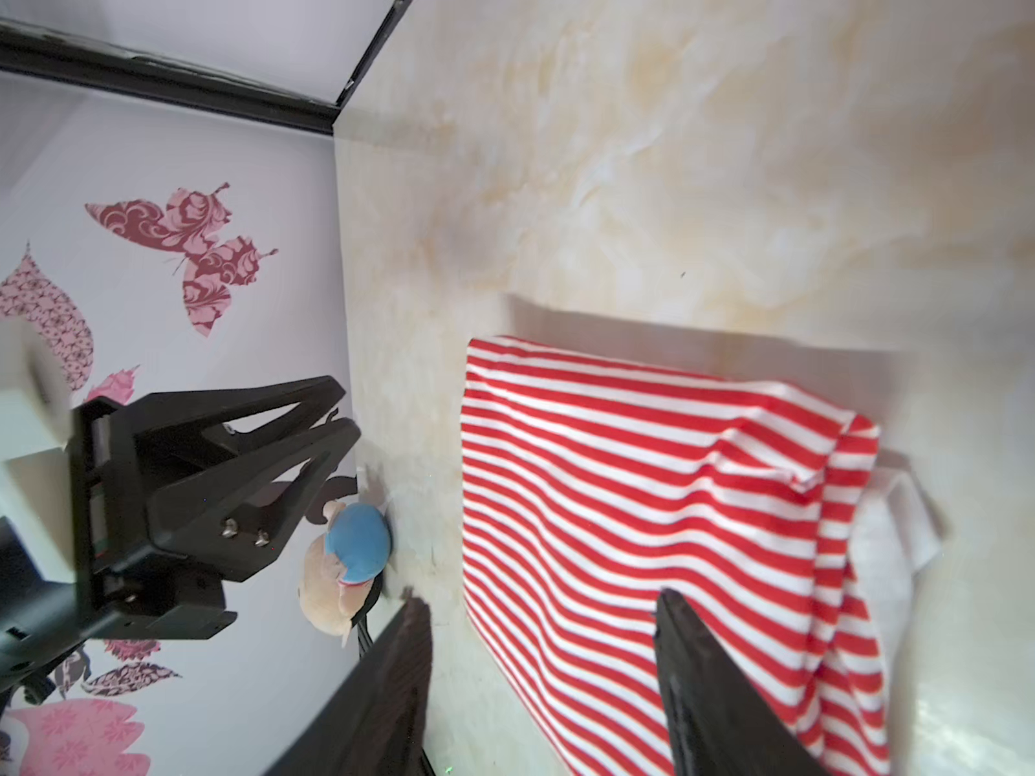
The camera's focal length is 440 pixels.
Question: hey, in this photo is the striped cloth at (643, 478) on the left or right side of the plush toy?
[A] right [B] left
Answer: [A] right

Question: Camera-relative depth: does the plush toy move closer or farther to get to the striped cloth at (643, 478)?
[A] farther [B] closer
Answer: [B] closer

